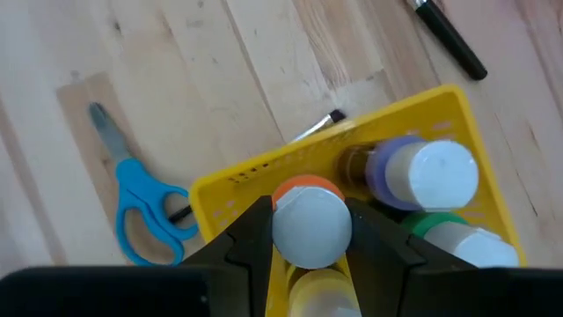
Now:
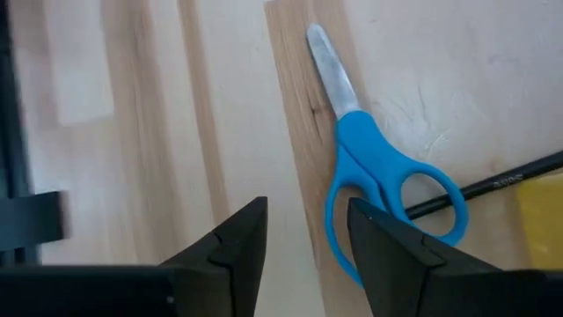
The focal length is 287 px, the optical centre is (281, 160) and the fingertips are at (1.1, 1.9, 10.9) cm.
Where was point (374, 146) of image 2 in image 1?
[141, 180]
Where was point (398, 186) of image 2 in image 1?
[161, 203]
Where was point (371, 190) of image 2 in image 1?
[143, 210]
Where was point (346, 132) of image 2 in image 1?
[122, 174]
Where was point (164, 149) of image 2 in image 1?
out of view
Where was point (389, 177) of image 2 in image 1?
[153, 199]
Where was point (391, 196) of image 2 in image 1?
[155, 211]
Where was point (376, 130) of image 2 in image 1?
[142, 170]
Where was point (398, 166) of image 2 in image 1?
[157, 191]
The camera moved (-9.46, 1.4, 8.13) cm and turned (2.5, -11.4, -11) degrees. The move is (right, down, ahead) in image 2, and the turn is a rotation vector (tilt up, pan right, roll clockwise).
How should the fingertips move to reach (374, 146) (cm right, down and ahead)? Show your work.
Match in image 1: (141, 180)
Lens distortion: small
Corrected for the turn = (141, 180) rotated by (-2.5, 11.4, 11) degrees = (203, 171)
Disparity in x = 203 - 374 = -171 px
Pixels from centre = 203 - 281 = -78 px
Depth = (focal length * move right - pixels from centre * move ahead) / disparity = (287 * (-9.46) - (-78) * 8.13) / (-171) = (-2715.02 - (-634.14)) / (-171) = -2080.88 / (-171) = 12.2 cm
Right of the camera = (x - centre x) * depth / focal length = (374 - 281) * 12.2 / 287 = 4.0 cm
Down from the camera = (y - centre y) * depth / focal length = (146 - 160) * 12.2 / 287 = -0.6 cm
From the fingertips = (right, down, depth) - fingertips = (4.0, -0.6, 12.2) - (1.1, 1.9, 10.9) = (2.9, -2.5, 1.3) cm
Between the fingers? no
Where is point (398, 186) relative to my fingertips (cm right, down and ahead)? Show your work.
Match in image 1: (161, 203)
Lens distortion: small
Corrected for the turn = (161, 203) rotated by (-2.5, 11.4, 11) degrees = (216, 196)
Disparity in x = 216 - 398 = -182 px
Pixels from centre = 216 - 281 = -65 px
Depth = (focal length * move right - pixels from centre * move ahead) / disparity = (287 * (-9.46) - (-65) * 8.13) / (-182) = (-2715.02 - (-528.45)) / (-182) = -2186.57 / (-182) = 12.0 cm
Right of the camera = (x - centre x) * depth / focal length = (398 - 281) * 12.0 / 287 = 4.9 cm
Down from the camera = (y - centre y) * depth / focal length = (186 - 160) * 12.0 / 287 = 1.1 cm
From the fingertips = (right, down, depth) - fingertips = (4.9, 1.1, 12.0) - (1.1, 1.9, 10.9) = (3.8, -0.8, 1.1) cm
Between the fingers? maybe
